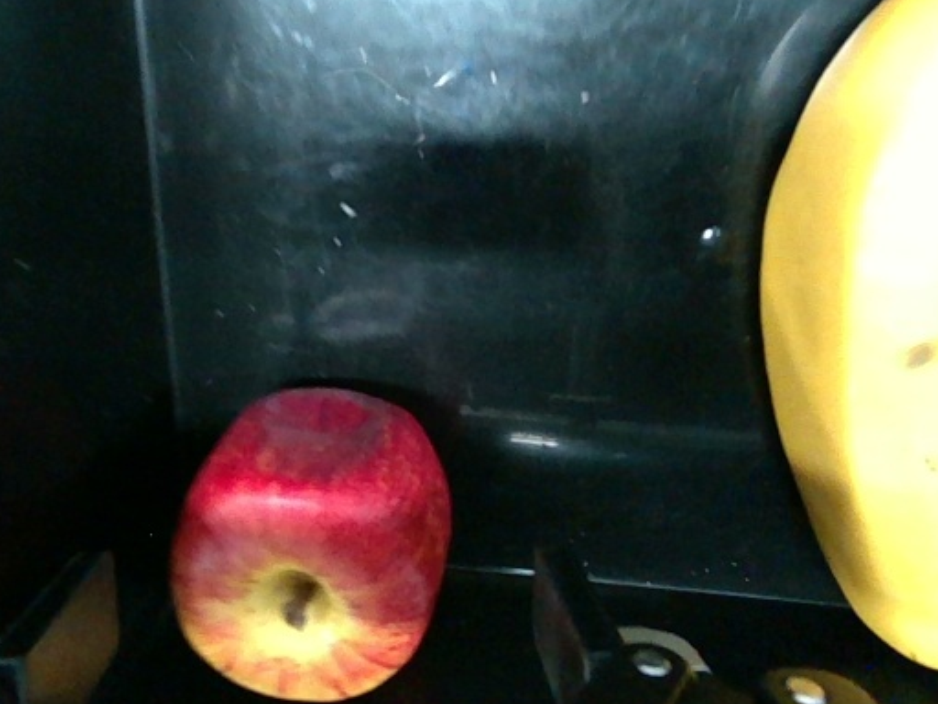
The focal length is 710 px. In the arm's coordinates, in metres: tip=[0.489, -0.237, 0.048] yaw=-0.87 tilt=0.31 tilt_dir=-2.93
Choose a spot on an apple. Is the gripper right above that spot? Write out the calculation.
Apple: pixel (310, 567)
Spot straight below the gripper: (329, 564)
Offset right in the image ~ -0.002 m
Offset up in the image ~ 0.008 m
Image right, in the arm's axes = (cos(yaw), sin(yaw)) = (cos(-0.87), sin(-0.87)) = (0.645, -0.764)
Image up, in the arm's axes = (-sin(yaw), cos(yaw)) = (0.764, 0.645)
Move = offset right * image right + offset up * image up = -0.002 * (0.645, -0.764) + 0.008 * (0.764, 0.645) = (0.005, 0.007) m
Goal = tip + move = (0.489, -0.237) + (0.005, 0.007) = (0.494, -0.230) m
Length of the move = sqrt(0.005**2 + 0.007**2) = 0.009 m
Lined up (within 0.02 m)? 0.009 < 0.02, so yes
